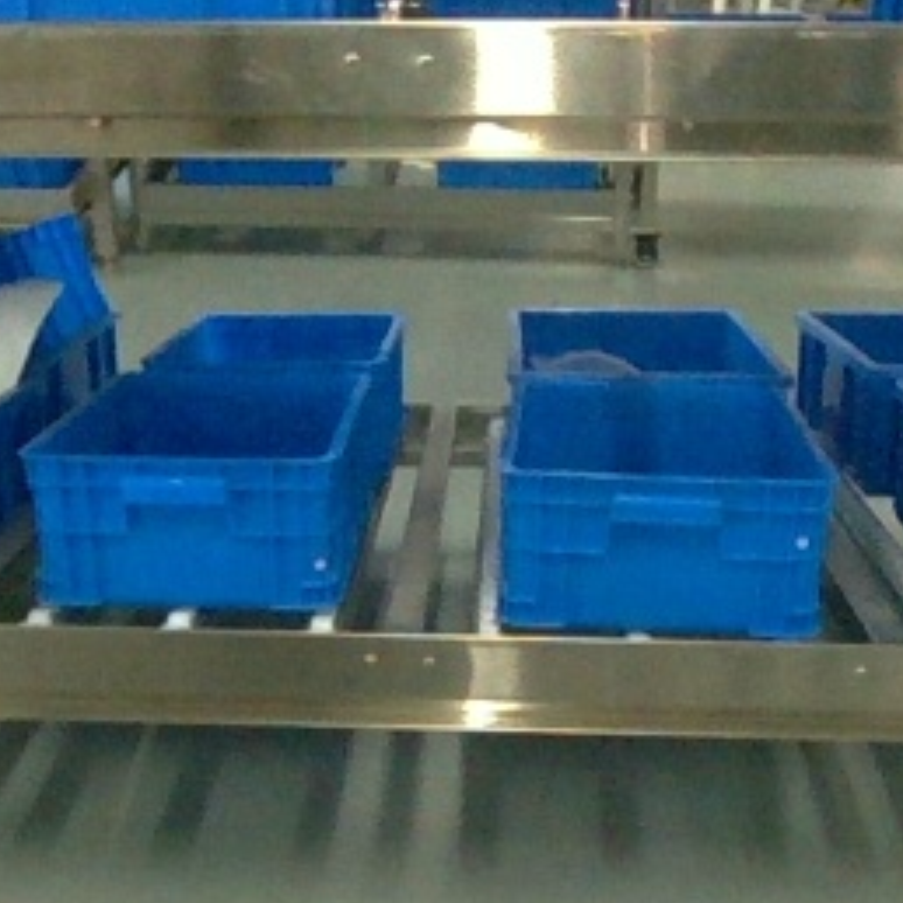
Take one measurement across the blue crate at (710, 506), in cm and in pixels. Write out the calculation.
True size ~ 30.6 cm
Edge pixels: (505, 499), (827, 511)
Apparent size = sqrt((827 - 505)**2 + (511 - 499)**2) = 322 px
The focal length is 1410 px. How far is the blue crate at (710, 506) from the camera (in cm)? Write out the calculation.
Distance from the camera = focal length * true size / apparent size = 1410 * 30.6 / 322 = 134.0 cm
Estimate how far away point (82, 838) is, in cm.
171.7
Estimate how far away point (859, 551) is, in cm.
157.9
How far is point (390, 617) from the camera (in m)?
1.409
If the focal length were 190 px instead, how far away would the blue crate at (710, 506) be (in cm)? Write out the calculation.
Distance from the camera = focal length * true size / apparent size = 190 * 30.6 / 322 = 18.1 cm
